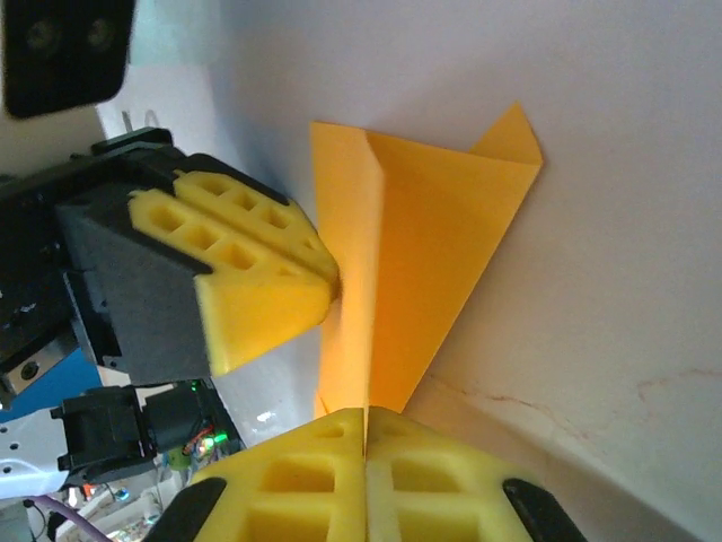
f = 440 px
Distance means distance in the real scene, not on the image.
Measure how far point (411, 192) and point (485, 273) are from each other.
about 23 millimeters

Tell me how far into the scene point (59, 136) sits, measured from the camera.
about 140 millimeters

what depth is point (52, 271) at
about 131 millimeters

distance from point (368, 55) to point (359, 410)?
about 81 millimeters

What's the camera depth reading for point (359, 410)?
about 88 millimeters

